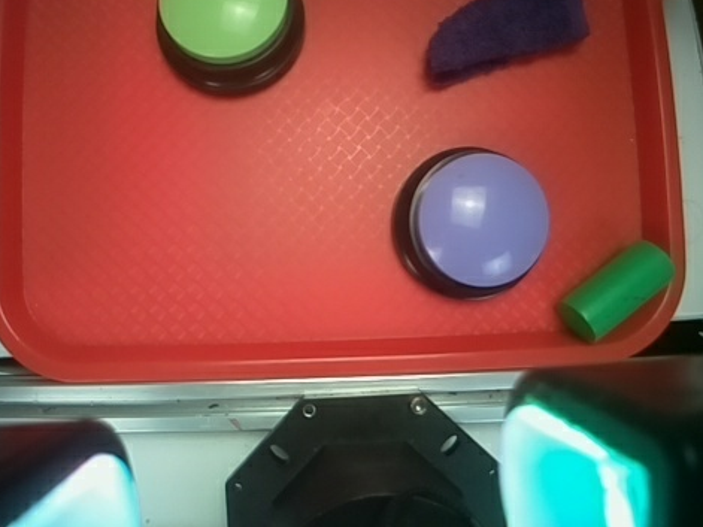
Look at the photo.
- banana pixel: not in the image
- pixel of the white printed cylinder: not found
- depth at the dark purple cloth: 27.9 cm
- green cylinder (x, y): (x=617, y=288)
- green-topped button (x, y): (x=230, y=11)
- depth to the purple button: 26.1 cm
